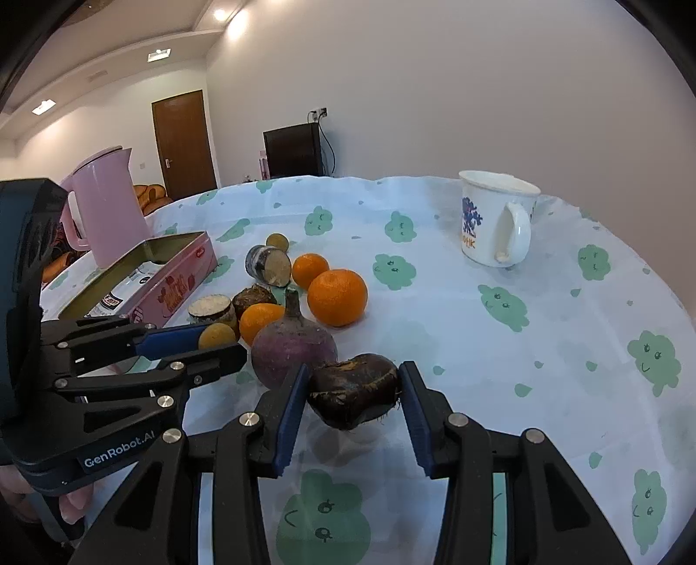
- Estimate the dark tuber's real width, not how big it looks in the image. Answer in cm.
- 3.8 centimetres
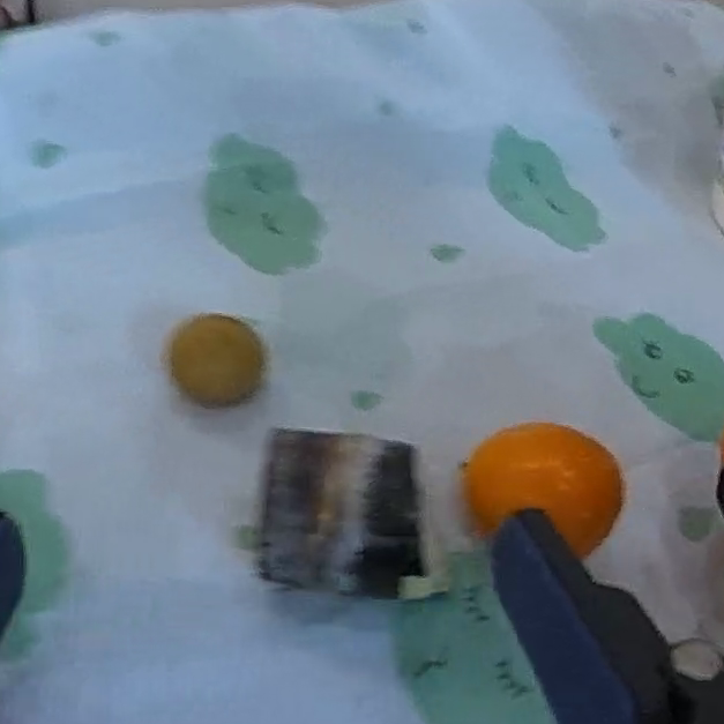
- Estimate the jar's real width, not how big it looks in the image. Answer in cm.
- 3.5 centimetres
